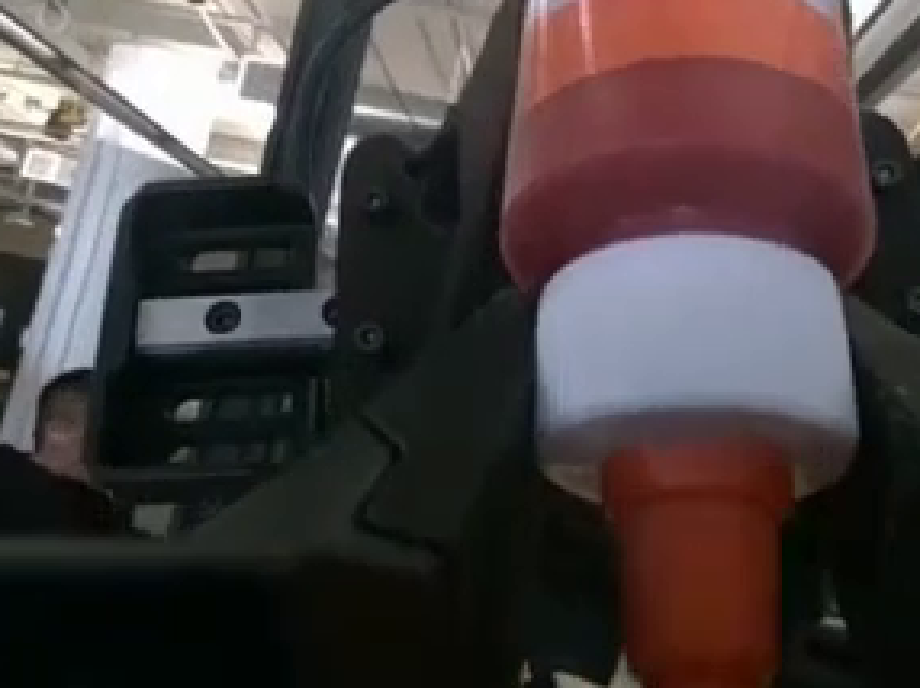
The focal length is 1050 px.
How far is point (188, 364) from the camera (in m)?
0.179
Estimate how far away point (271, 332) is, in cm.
18.1
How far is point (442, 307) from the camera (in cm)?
17.2
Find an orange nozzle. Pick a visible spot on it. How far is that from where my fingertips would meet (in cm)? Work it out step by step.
Where the fingertips would meet: at (673, 370), depth ≈ 10.9 cm
Orange nozzle: at (693, 577), depth ≈ 8.7 cm
Forward = object depth - fingertip depth = 8.7 - 10.9 = -2.2 cm
Right of the fingertips ≈ 0.0 cm
Down from the fingertips ≈ 1.4 cm
Straight-line distance = √(forward² + right² + down²) = √((-2.2)² + 0.0² + 1.4²) = 2.6 cm
